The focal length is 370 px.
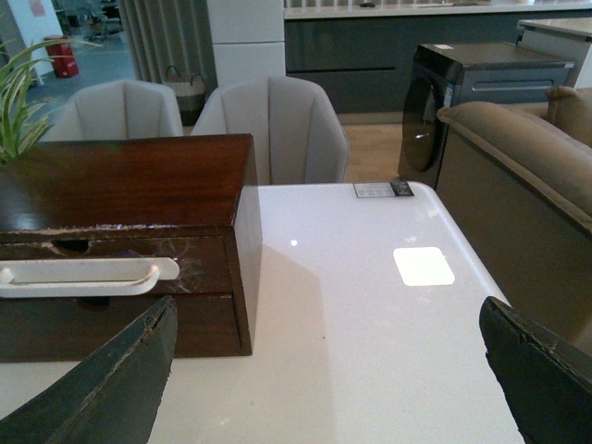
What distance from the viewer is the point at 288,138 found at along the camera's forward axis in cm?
115.3

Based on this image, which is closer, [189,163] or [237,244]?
[237,244]

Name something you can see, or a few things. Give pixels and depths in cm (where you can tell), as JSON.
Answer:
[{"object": "sofa", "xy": [527, 166]}, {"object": "drawer", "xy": [209, 263], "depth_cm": 39.4}]

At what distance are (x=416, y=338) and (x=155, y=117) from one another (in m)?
1.01

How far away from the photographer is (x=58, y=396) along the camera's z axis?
0.07m

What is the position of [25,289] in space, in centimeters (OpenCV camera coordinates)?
(-27.9, 6.5, 37.5)

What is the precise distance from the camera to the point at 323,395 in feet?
1.48

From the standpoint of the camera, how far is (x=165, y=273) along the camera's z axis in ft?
1.30

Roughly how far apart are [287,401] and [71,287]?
0.897ft

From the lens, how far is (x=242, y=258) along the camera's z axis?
16.69 inches

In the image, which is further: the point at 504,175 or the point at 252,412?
the point at 504,175

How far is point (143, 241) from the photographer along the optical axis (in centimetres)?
37.8

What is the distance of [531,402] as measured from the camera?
0.266ft

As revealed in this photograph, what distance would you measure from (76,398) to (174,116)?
118.8 centimetres

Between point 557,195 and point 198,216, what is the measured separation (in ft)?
3.54

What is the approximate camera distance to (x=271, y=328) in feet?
1.76

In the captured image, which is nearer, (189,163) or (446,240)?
(189,163)

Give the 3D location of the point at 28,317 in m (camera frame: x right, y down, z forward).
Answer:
(-0.323, 0.110, 0.439)
